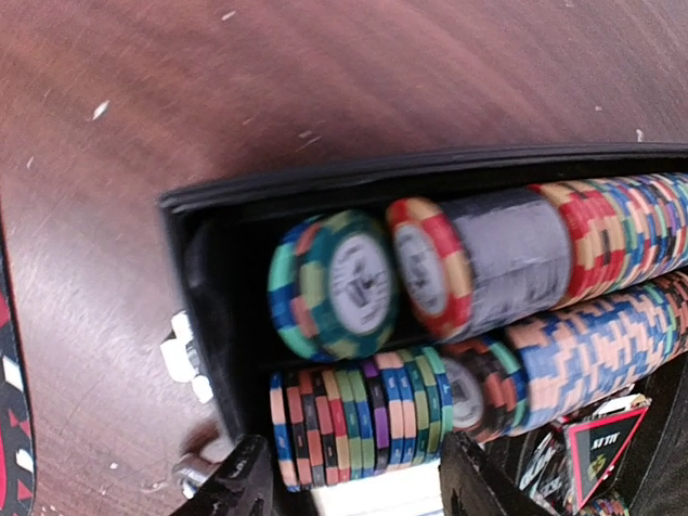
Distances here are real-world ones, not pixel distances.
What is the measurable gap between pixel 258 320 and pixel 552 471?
0.497 feet

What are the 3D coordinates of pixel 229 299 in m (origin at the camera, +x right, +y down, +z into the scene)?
(-0.028, 0.010, 0.088)

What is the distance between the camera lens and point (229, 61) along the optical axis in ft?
0.34

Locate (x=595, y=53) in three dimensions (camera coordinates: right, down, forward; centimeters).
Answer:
(11.0, -8.9, 11.8)

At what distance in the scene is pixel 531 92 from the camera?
118 millimetres

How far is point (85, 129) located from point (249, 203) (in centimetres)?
7.3

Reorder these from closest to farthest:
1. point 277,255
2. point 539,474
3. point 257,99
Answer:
point 277,255, point 257,99, point 539,474

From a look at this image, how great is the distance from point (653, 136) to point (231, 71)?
7.54 inches

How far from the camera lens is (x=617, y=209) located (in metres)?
0.09

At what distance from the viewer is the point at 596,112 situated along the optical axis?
123 mm

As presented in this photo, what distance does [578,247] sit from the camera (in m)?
0.09

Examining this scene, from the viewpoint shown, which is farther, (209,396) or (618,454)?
(618,454)

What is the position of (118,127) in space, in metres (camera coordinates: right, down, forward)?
(-0.076, -0.043, 0.102)

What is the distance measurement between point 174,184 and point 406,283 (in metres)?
0.08

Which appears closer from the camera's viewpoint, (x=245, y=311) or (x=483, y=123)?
(x=245, y=311)

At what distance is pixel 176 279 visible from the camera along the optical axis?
83mm

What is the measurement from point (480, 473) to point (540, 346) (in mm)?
48

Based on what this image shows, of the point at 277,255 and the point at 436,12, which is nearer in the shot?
the point at 277,255

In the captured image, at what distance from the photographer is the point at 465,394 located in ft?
0.34

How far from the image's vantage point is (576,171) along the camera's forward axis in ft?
0.34

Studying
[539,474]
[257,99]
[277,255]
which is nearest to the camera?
[277,255]

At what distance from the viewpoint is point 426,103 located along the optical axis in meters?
0.12

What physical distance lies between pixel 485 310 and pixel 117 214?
4.62 inches
